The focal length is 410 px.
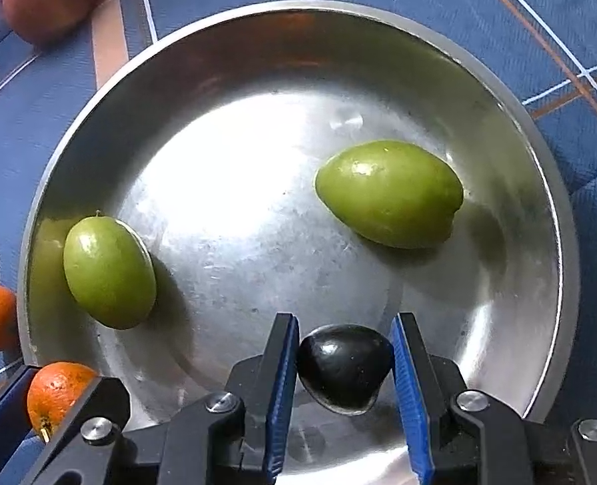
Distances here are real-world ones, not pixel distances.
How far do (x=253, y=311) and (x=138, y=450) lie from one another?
0.329ft

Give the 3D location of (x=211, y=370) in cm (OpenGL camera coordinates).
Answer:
(-3.8, -5.5, -16.8)

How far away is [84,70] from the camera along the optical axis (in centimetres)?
23.3

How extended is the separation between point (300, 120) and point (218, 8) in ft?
0.345

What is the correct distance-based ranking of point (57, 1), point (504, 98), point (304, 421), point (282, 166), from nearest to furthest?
point (504, 98) → point (304, 421) → point (282, 166) → point (57, 1)

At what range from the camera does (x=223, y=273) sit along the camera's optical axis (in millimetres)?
177

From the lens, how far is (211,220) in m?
0.184

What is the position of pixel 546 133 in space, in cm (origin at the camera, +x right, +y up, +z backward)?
(11.1, 4.9, -15.5)

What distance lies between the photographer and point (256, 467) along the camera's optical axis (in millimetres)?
69

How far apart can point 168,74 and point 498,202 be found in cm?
16.3

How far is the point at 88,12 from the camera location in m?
0.247

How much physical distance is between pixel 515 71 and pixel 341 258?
0.409 feet

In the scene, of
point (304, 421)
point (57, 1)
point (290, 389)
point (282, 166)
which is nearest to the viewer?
point (290, 389)

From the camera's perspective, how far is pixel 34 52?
261 mm

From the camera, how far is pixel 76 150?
0.180 m

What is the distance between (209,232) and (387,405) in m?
0.106

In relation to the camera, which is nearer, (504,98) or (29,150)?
(504,98)

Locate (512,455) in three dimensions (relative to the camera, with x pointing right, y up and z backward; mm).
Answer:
(37, -40, -60)

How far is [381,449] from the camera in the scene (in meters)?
0.142

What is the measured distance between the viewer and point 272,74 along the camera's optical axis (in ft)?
0.610

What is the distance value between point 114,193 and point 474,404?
0.187 meters

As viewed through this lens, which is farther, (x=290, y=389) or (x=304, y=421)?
(x=304, y=421)

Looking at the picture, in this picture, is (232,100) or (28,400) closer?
(28,400)
